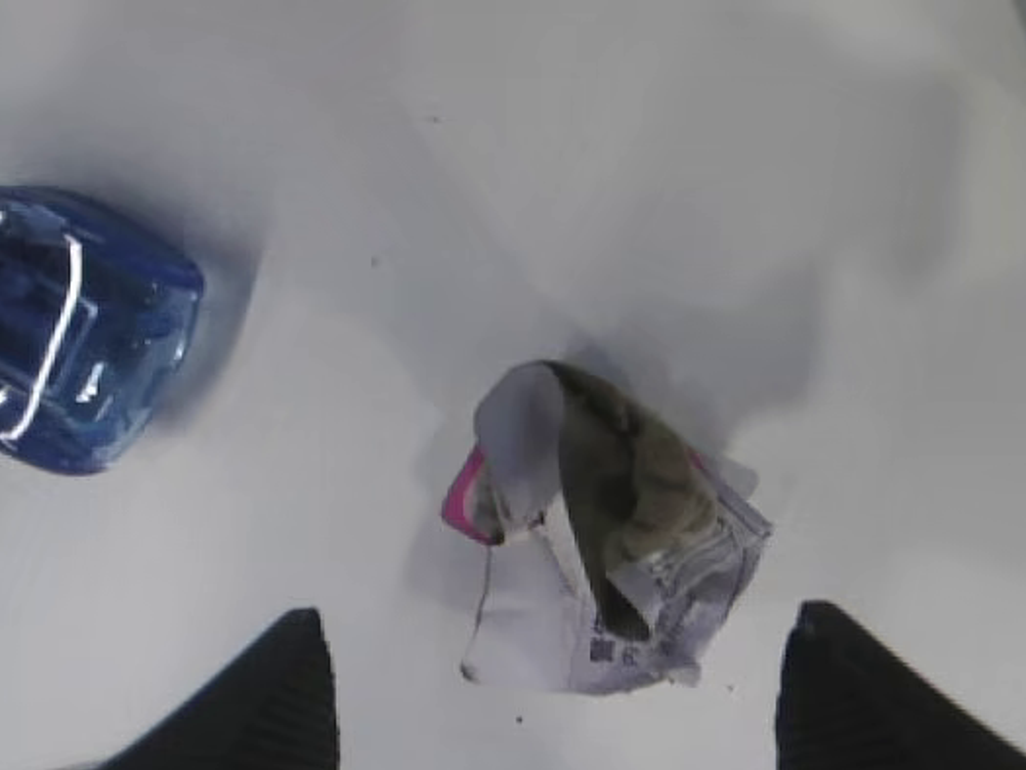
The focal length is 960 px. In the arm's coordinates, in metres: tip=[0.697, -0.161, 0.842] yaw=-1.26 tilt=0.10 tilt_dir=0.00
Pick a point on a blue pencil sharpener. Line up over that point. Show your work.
Blue pencil sharpener: at (65, 307)
Spot straight below the gripper: (542, 517)
Gap right in the picture ~ -0.067 m
Gap up in the picture ~ 0.035 m
Picture right, in the arm's axes = (cos(yaw), sin(yaw)) = (cos(-1.26), sin(-1.26)) = (0.306, -0.952)
Picture up, in the arm's axes = (-sin(yaw), cos(yaw)) = (0.952, 0.306)
Move = gap right * picture right + gap up * picture up = -0.067 * (0.306, -0.952) + 0.035 * (0.952, 0.306) = (0.013, 0.074) m
Target = tip + move = (0.697, -0.161) + (0.013, 0.074) = (0.710, -0.087) m
Length of the move = sqrt(0.013**2 + 0.074**2) = 0.075 m
Lined up before the move (within 0.02 m)? 0.075 >= 0.02, so no
